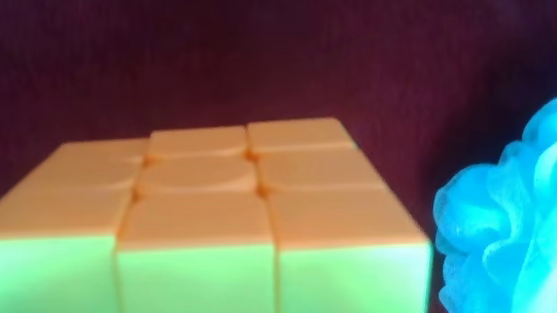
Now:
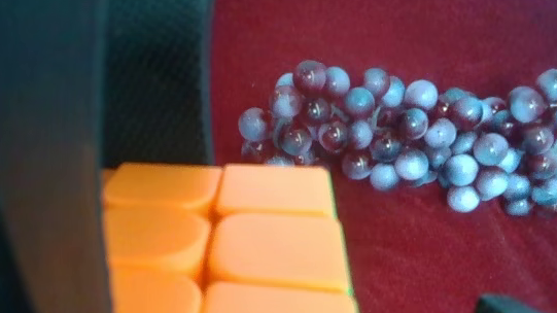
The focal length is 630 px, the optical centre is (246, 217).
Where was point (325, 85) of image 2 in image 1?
out of view
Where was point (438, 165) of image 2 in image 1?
out of view
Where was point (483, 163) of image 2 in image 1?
out of view
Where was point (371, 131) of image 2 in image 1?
out of view
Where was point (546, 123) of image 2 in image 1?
out of view
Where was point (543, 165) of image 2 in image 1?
out of view
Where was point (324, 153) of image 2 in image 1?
out of view
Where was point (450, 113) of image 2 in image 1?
out of view
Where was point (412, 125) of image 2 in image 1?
out of view
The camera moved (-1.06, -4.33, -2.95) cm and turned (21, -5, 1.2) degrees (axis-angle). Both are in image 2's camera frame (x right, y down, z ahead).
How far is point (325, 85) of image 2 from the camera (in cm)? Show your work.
In image 1: out of view, so can't triangulate
Depth by eye: about 33.6 cm
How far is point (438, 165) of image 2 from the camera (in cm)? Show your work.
In image 1: out of view, so can't triangulate
Depth by eye: about 36.0 cm
